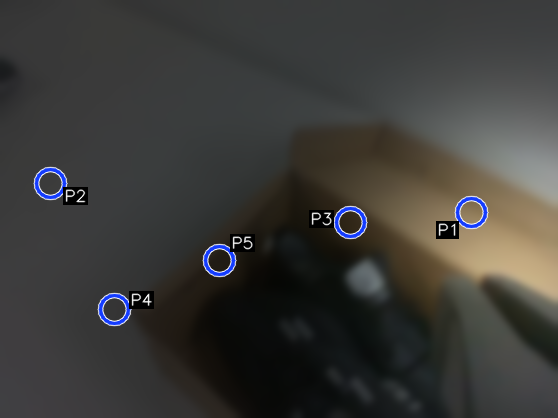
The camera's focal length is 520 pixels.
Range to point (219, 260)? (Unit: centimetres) 48.8 centimetres.
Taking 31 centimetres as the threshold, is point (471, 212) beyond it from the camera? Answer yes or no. Yes.
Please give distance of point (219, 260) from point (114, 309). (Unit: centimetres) 17.8 centimetres.
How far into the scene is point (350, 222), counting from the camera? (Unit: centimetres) 50.8 centimetres.
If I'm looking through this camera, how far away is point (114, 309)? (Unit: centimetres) 59.5 centimetres.
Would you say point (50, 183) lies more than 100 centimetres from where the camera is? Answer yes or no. No.
